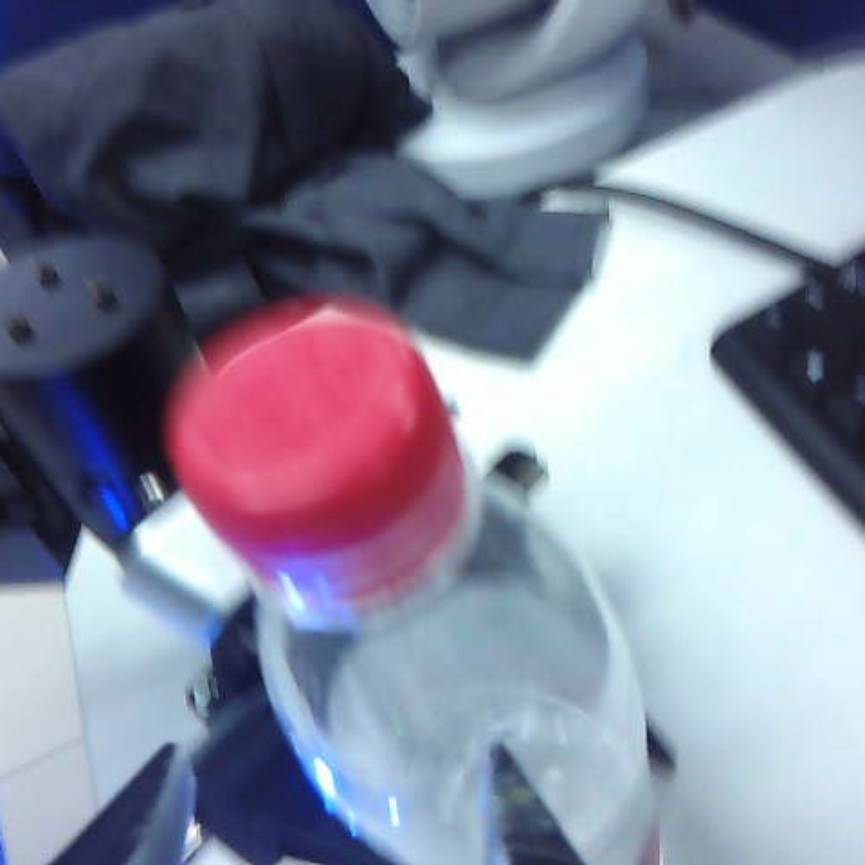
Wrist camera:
Measured only along the gripper's pointing direction, how far away from the fingertips is the dark cloth at <222, 134>? -> 15.6 inches.
Left/right offset of the dark cloth at <222, 134> with respect to the end effector? -> Left: 4.0 inches.
